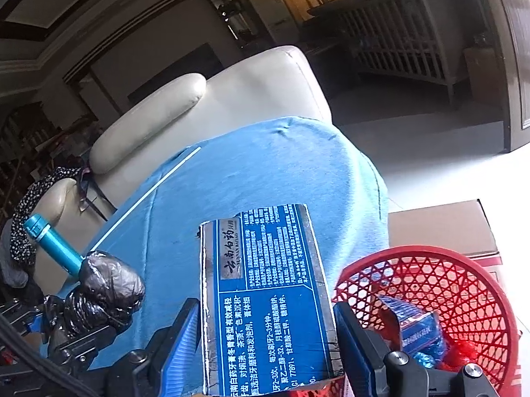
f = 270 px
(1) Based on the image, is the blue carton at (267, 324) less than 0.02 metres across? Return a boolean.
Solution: false
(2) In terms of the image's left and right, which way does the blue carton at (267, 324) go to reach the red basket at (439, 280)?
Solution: right
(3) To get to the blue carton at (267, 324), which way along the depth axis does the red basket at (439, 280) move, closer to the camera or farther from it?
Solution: closer
